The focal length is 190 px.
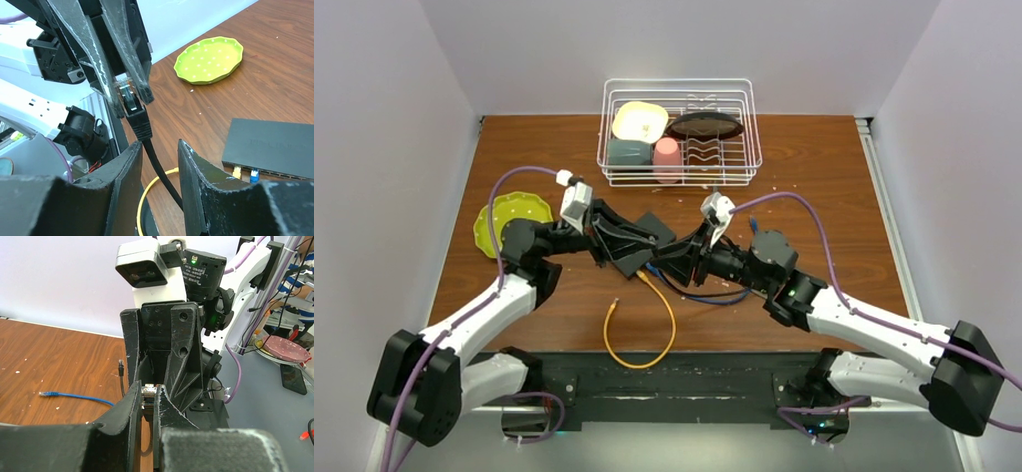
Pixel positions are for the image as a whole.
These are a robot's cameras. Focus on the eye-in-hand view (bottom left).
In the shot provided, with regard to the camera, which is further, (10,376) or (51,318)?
(51,318)

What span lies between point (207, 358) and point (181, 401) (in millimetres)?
326

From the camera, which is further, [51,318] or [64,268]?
[51,318]

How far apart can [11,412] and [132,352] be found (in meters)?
0.398

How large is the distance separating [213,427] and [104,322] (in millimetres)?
581

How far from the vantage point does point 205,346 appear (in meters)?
0.514

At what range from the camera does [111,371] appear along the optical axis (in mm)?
599

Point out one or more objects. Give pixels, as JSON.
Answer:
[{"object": "plug", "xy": [149, 394]}]

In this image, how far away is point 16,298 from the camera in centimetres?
74.1

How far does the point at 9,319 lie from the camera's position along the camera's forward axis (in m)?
0.726

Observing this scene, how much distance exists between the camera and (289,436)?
519mm

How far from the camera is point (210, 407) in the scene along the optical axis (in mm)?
542

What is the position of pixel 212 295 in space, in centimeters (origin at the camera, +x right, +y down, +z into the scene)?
(6.9, -7.9, 25.3)

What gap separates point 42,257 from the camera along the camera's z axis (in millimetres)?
663

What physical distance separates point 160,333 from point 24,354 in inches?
22.17

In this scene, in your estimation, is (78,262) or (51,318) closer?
(78,262)

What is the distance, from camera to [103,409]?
478 mm

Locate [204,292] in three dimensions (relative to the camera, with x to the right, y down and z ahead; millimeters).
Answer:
(57, -81, 244)
